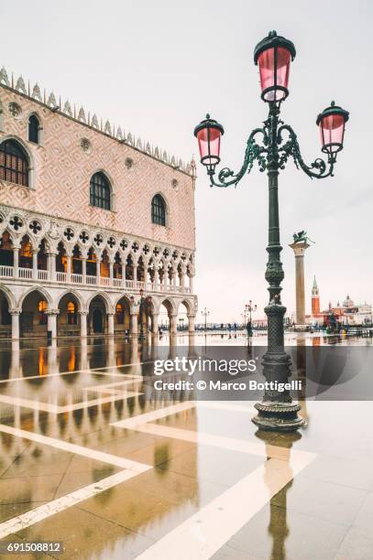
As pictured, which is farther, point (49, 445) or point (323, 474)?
point (49, 445)

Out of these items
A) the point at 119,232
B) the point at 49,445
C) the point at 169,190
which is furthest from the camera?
the point at 169,190

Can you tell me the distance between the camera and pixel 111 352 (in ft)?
55.6

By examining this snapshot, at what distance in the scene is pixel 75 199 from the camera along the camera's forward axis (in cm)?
3133

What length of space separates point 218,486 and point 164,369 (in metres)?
7.86

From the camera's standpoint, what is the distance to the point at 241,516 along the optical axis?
2754 millimetres

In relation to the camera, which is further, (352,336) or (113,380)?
(352,336)

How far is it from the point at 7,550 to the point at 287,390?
368cm

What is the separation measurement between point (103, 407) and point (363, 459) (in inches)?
154

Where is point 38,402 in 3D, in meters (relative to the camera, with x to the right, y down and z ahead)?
(-2.54, 2.09, 6.66)

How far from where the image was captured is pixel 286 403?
16.6ft

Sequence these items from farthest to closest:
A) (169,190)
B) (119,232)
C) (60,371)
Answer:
(169,190)
(119,232)
(60,371)

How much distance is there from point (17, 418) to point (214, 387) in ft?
12.6

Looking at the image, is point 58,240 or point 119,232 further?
point 119,232

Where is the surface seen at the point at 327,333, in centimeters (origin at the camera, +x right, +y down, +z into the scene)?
(1218, 463, 3369)

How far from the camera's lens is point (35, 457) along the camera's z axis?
13.0 ft

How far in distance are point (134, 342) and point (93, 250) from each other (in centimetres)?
1106

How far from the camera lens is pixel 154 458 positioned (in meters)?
3.89

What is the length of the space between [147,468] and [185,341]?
2259cm

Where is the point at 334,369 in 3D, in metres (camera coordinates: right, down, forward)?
(3.89, 2.35, 10.28)

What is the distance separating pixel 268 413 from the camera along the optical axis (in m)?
5.00

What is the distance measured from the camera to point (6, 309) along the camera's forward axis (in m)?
31.2

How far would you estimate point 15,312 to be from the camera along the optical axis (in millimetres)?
26156
